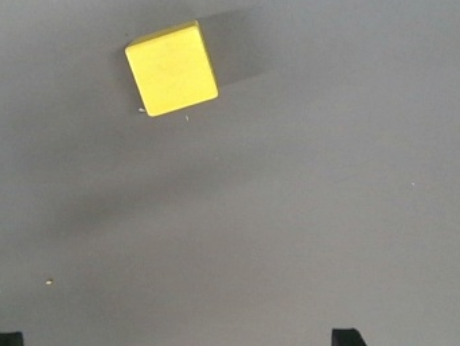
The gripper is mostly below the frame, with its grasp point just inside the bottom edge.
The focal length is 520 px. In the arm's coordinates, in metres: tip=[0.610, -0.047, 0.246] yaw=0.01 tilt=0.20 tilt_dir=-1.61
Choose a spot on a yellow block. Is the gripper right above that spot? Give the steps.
Yellow block: at (170, 61)
Going straight down, the gripper lands at: (198, 126)
Error right in the picture ≈ -0.016 m
Error up in the picture ≈ 0.058 m
Picture right, in the arm's axes = (cos(yaw), sin(yaw)) = (cos(0.01), sin(0.01)) = (1.000, 0.010)
Picture up, in the arm's axes = (-sin(yaw), cos(yaw)) = (-0.010, 1.000)
Move = error right · picture right + error up · picture up = -0.016 · (1.000, 0.010) + 0.058 · (-0.010, 1.000) = (-0.017, 0.058) m
New position = tip + move = (0.610, -0.047) + (-0.017, 0.058) = (0.593, 0.011) m
Distance to move = √((-0.017)² + 0.058²) = 0.060 m
Lined up (within 0.02 m)? 0.060 ≥ 0.02, so no
